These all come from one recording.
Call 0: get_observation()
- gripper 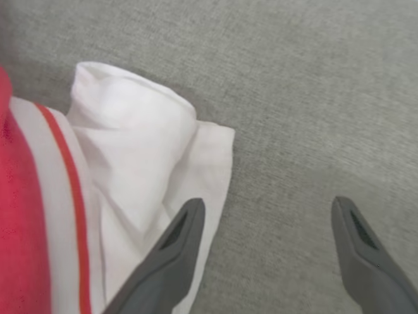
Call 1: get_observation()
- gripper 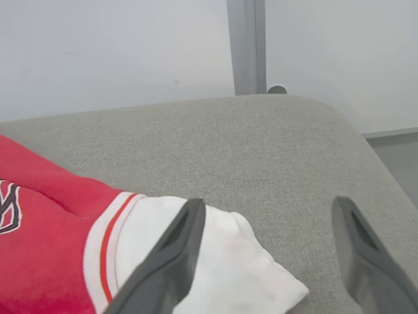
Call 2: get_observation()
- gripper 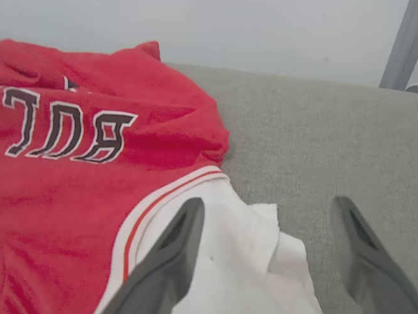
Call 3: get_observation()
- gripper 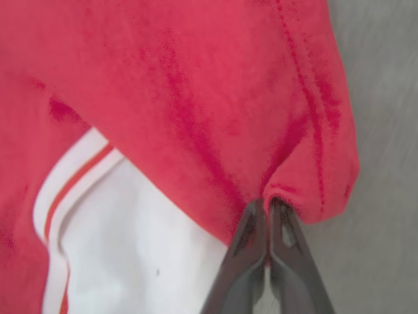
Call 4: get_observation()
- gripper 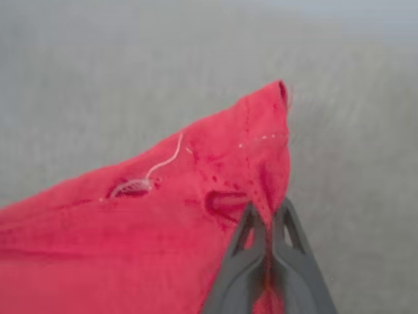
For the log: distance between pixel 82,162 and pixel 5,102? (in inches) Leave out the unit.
3.7
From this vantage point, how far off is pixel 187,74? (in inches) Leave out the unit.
9.3
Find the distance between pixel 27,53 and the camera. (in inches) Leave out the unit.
11.1
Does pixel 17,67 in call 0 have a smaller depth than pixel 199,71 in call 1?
yes
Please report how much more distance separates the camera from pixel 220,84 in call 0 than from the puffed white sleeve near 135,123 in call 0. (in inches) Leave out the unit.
0.9
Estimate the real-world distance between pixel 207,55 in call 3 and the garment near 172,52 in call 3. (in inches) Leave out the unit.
0.7
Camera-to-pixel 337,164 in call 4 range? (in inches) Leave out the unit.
7.4
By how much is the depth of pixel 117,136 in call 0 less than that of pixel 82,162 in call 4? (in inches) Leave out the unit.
3.0
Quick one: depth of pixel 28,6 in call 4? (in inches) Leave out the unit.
12.1
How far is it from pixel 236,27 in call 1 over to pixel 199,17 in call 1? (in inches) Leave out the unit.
2.9
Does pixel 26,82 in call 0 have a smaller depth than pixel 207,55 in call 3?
no
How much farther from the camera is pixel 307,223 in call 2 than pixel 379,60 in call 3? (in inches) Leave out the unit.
3.7
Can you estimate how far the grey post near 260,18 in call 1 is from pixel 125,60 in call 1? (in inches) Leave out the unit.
9.6
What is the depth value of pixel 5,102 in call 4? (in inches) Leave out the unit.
10.5
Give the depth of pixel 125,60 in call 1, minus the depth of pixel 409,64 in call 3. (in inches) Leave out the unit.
16.6
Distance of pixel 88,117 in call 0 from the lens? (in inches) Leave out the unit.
6.3
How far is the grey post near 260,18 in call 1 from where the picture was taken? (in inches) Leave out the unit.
21.6
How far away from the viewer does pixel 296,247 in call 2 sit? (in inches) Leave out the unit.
7.3
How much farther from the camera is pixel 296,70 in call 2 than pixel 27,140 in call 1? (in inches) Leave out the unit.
6.1
